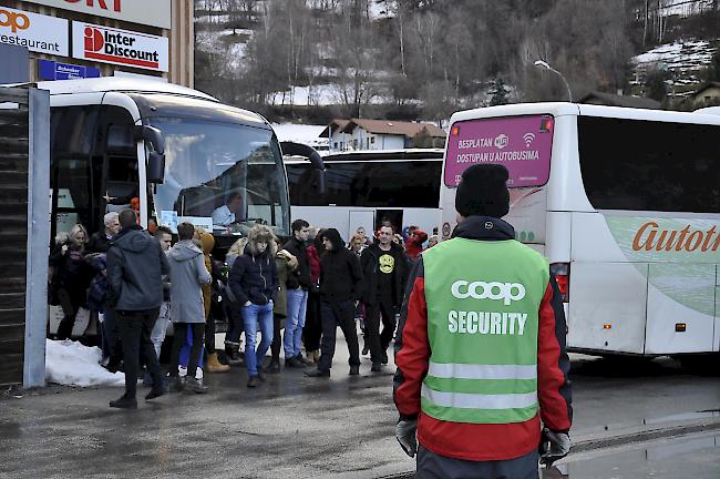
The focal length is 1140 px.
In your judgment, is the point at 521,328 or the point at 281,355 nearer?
the point at 521,328

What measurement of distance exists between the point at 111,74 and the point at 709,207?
16.9 meters

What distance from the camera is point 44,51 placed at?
24953 millimetres

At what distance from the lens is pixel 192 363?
39.3 ft

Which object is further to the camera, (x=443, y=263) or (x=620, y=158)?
(x=620, y=158)

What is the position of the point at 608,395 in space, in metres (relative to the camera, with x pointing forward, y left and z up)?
(12.64, -2.75, -1.72)

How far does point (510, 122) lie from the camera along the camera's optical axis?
44.5 ft

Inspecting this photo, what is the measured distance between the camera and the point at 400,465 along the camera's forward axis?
849cm

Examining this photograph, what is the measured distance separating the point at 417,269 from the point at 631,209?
371 inches

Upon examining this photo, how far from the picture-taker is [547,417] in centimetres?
443

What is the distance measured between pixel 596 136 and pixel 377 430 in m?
5.03

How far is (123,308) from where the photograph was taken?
10523 millimetres

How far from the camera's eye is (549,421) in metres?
4.41

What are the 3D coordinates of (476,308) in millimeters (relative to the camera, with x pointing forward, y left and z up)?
(4363, -446, -264)

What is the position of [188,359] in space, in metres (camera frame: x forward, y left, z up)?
(12.10, 1.81, -1.27)

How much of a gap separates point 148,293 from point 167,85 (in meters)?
6.54

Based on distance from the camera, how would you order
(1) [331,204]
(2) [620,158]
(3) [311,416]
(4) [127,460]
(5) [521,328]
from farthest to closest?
(1) [331,204] > (2) [620,158] > (3) [311,416] > (4) [127,460] > (5) [521,328]

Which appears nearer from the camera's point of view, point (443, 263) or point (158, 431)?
point (443, 263)

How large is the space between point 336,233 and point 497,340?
30.1 ft

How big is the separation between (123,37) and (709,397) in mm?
18234

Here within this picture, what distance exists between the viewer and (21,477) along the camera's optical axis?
25.7 feet

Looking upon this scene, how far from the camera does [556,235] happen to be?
12.7 m

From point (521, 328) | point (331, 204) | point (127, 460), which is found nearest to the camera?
point (521, 328)
